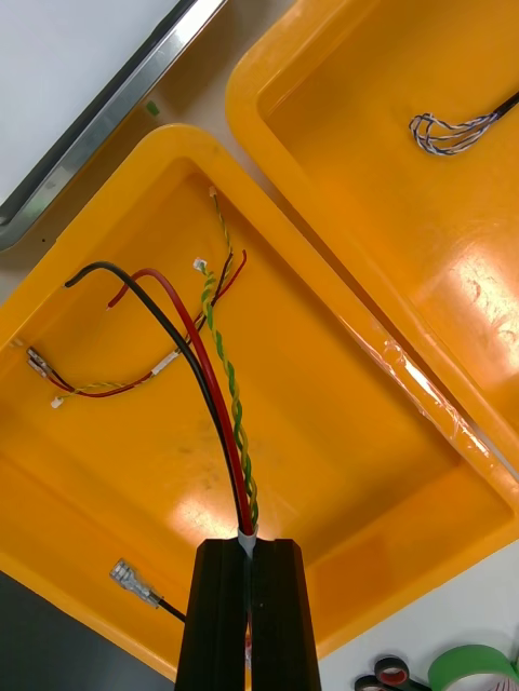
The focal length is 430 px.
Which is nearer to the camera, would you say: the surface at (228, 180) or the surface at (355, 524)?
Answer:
the surface at (228, 180)
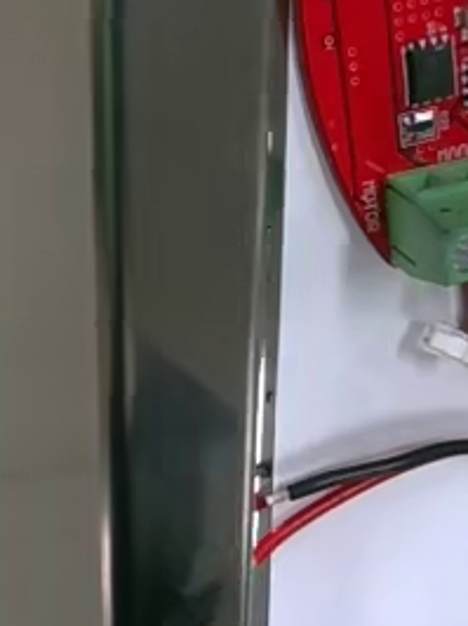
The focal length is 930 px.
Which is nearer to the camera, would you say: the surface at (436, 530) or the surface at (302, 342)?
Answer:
the surface at (302, 342)
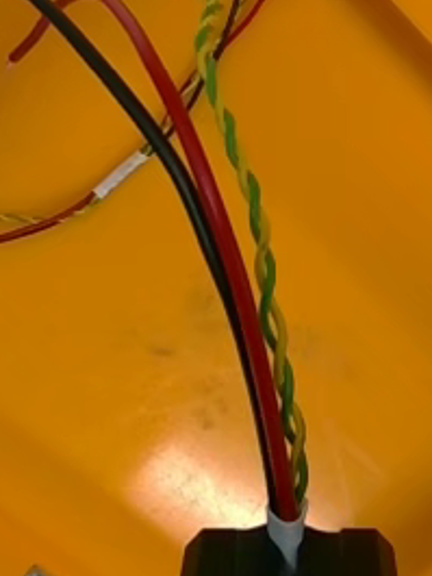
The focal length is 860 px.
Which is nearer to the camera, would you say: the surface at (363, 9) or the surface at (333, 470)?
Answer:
the surface at (363, 9)
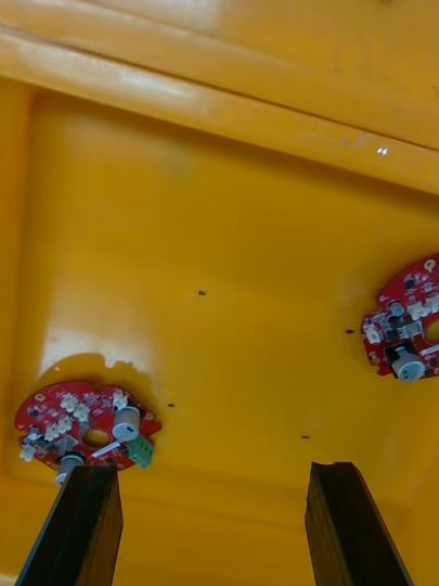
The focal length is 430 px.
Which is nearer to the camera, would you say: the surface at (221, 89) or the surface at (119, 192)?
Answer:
the surface at (221, 89)
